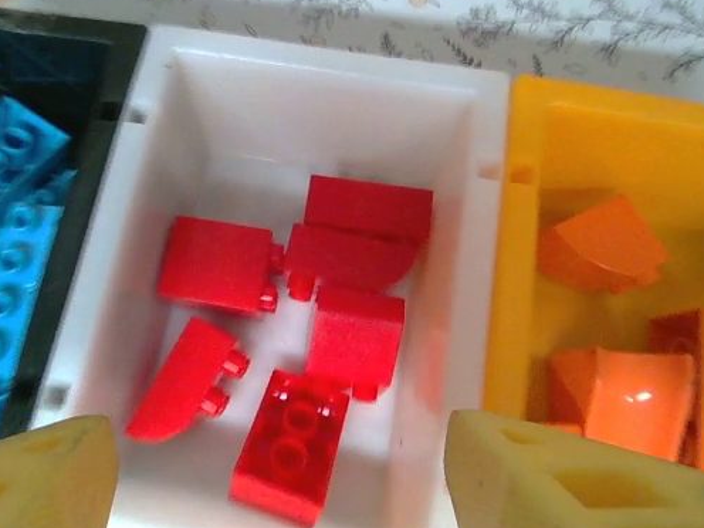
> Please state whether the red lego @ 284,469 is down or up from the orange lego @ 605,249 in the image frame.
down
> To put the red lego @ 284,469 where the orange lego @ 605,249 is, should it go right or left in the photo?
right
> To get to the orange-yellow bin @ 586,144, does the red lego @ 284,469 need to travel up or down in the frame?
up
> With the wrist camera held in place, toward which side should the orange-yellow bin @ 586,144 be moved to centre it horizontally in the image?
left
